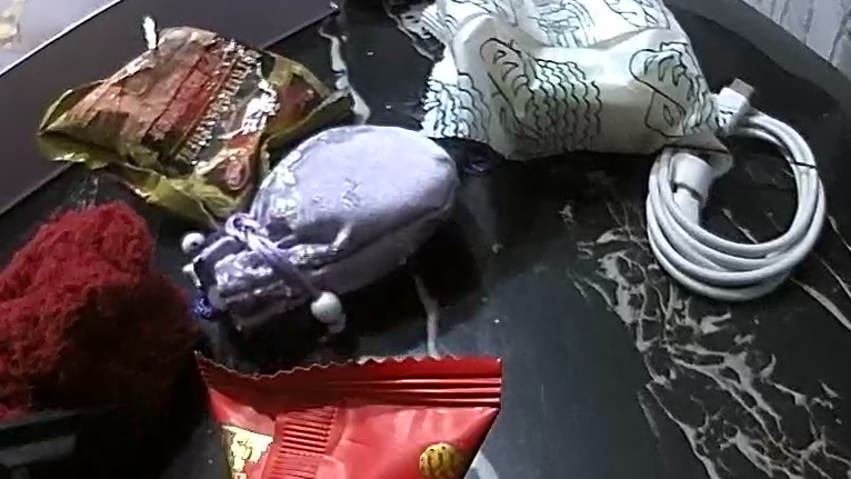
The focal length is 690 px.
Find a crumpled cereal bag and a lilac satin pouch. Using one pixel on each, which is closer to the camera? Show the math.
Crumpled cereal bag: pixel (194, 109), depth ≈ 23.1 cm
Lilac satin pouch: pixel (350, 215), depth ≈ 16.9 cm
Depths: 16.9 < 23.1
Closer to the camera: lilac satin pouch
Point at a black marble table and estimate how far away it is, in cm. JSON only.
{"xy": [850, 448], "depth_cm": 11.8}
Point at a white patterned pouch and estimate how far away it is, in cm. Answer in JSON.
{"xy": [572, 59], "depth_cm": 17.7}
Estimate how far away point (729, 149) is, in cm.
18.5
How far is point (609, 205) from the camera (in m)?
0.186
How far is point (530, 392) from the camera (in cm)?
15.5
